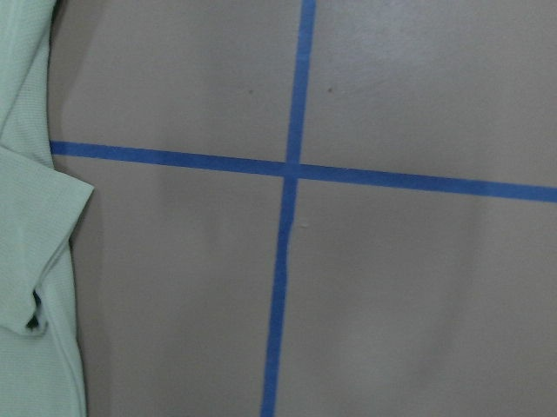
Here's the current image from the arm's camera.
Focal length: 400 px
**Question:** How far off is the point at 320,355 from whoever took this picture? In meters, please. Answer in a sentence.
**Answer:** The distance between the camera and the point at 320,355 comes out to 0.276 m.

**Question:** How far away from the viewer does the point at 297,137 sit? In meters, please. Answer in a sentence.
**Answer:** In camera coordinates, the point at 297,137 has a depth of 0.278 m.

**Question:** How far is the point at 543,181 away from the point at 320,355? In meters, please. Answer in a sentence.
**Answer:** The actual distance between the point at 543,181 and the point at 320,355 is close to 0.189 m.

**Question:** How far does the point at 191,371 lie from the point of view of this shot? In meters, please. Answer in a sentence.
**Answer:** From the viewpoint of this photo, the point at 191,371 is 0.282 m away.

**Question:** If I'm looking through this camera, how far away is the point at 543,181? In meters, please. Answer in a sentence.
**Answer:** The camera depth at the point at 543,181 is 0.265 m.

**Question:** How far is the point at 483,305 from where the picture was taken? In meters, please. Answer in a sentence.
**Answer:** The camera depth at the point at 483,305 is 0.268 m.

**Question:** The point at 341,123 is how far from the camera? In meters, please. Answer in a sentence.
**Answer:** The distance from the camera to the point at 341,123 is 0.275 m.

